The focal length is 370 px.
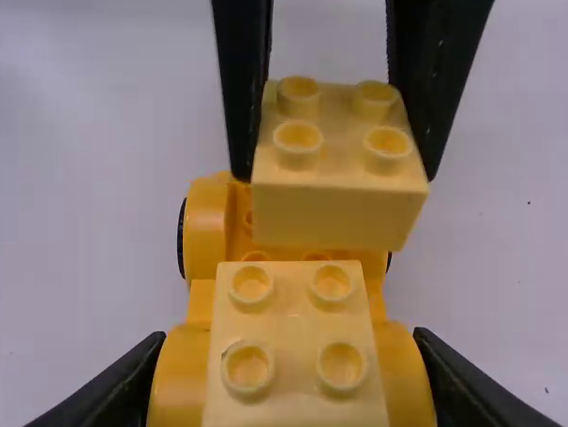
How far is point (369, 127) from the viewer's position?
7.8 cm

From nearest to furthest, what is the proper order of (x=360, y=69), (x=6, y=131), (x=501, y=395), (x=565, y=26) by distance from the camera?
(x=501, y=395) → (x=6, y=131) → (x=360, y=69) → (x=565, y=26)

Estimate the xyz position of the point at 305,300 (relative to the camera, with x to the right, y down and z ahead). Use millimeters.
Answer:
(4, 18, 74)

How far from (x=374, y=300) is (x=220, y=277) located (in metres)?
0.041

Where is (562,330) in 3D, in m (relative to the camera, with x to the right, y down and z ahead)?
(0.089, 0.037, 0.114)

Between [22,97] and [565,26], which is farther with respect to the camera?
[565,26]

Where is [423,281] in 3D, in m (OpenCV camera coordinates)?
(0.048, 0.023, 0.124)

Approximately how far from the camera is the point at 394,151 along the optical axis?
0.074m

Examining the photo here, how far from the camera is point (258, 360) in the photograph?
0.217 ft

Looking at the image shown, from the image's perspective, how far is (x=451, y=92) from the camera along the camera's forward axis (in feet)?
0.226

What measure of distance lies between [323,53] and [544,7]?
192 millimetres

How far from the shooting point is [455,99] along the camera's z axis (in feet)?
0.227

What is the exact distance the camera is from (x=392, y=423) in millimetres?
67

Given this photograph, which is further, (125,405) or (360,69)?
(360,69)

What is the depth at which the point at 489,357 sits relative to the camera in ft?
0.356

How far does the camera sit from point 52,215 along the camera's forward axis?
138 millimetres

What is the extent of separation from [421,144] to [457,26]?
2.2 centimetres

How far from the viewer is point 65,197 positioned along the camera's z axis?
0.471 feet

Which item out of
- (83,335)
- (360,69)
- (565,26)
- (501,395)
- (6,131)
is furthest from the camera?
(565,26)

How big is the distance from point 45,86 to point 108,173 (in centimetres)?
8.0

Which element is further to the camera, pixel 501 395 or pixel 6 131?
pixel 6 131

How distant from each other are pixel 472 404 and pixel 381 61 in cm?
20.0
